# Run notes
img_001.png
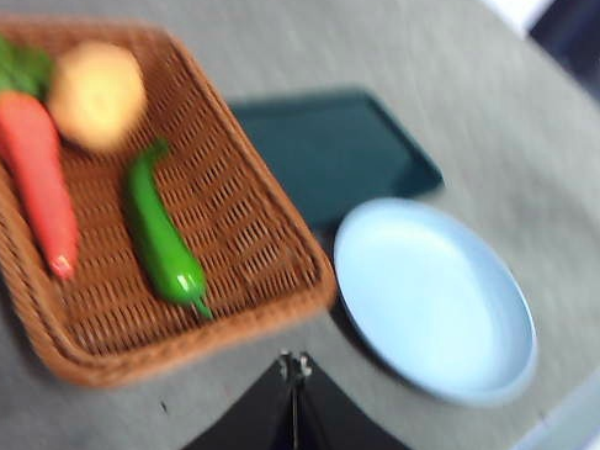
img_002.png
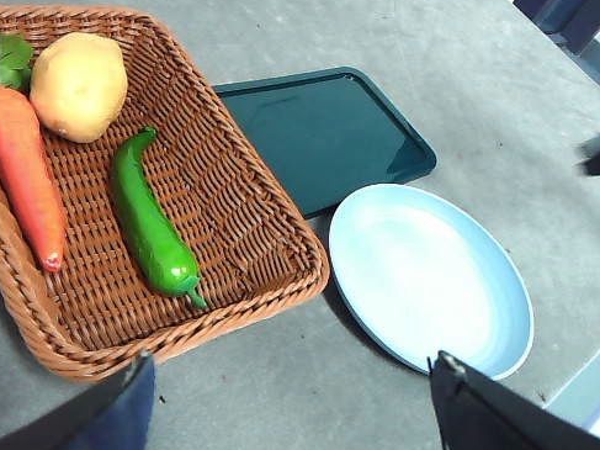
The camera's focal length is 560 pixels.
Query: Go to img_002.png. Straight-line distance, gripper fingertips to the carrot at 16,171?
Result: I'd put it at 0.292 m.
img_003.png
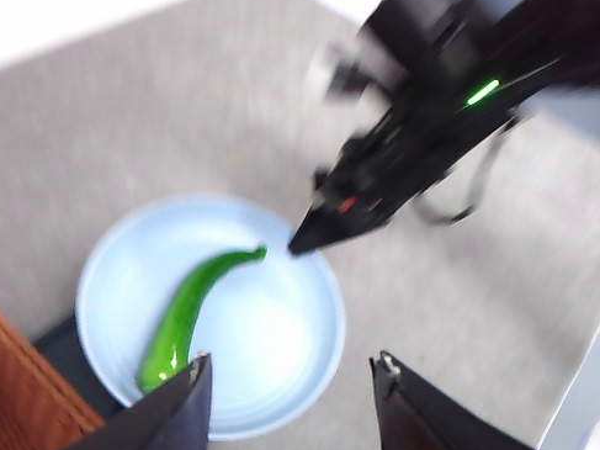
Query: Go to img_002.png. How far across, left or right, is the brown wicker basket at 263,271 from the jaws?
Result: Approximately 0.023 m left.
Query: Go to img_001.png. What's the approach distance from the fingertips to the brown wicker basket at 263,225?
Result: I'd say 0.279 m.
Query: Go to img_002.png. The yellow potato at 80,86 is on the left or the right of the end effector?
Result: Pretty sure it's left.
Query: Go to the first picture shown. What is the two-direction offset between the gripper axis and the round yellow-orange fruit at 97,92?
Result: Adjust 0.137 m left and 0.043 m up.
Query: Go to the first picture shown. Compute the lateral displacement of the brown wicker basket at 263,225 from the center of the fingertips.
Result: Should be 0.024 m left.
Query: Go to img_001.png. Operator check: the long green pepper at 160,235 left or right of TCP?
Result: Left!
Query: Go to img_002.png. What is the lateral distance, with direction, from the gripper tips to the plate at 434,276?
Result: Just about 0.126 m right.
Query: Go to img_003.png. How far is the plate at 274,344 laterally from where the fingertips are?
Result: Probably 0.020 m left.
